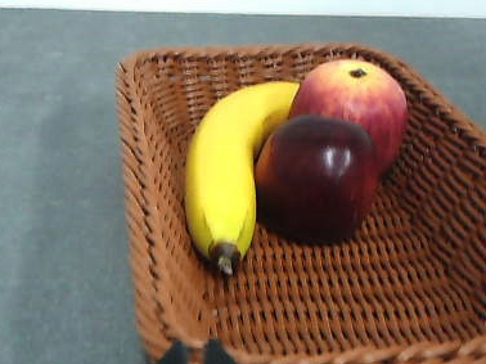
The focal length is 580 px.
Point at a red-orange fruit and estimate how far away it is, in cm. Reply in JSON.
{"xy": [354, 102], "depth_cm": 32.5}
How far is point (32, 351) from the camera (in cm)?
26.6
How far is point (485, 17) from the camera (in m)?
0.722
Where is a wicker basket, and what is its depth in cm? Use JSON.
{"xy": [392, 335], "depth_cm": 26.8}
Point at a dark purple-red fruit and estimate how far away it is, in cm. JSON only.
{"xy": [318, 175], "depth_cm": 28.8}
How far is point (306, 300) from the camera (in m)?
0.282
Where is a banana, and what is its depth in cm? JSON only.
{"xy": [225, 166], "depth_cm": 30.9}
